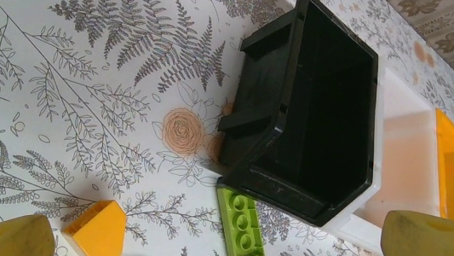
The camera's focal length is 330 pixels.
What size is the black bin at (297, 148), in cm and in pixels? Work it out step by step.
True size ≈ 18.3 cm
Edges: (280, 208), (334, 15)
Apparent size = √((334 - 280)² + (208 - 15)²) = 200 px
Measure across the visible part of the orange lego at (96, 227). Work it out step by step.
True size ≈ 3.6 cm
Edges: (84, 212), (119, 254)
Apparent size = √((119 - 84)² + (254 - 212)²) = 55 px
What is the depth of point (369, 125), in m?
0.306
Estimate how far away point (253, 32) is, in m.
0.359
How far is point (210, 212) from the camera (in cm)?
27.8
